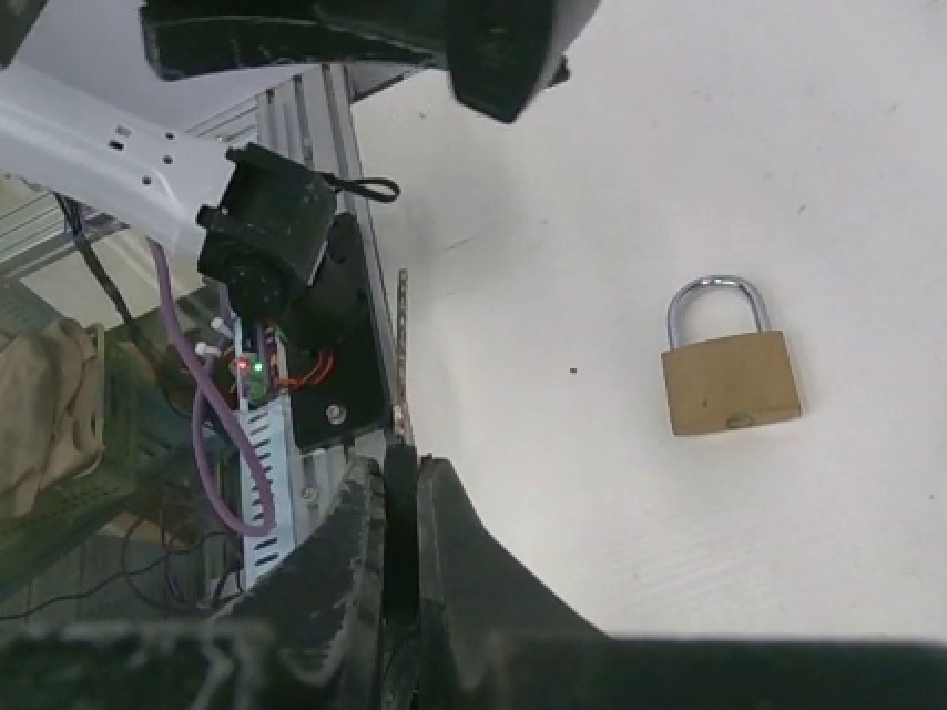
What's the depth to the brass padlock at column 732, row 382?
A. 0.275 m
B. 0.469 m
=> B. 0.469 m
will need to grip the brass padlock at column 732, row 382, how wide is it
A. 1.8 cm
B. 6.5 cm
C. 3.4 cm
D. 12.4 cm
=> B. 6.5 cm
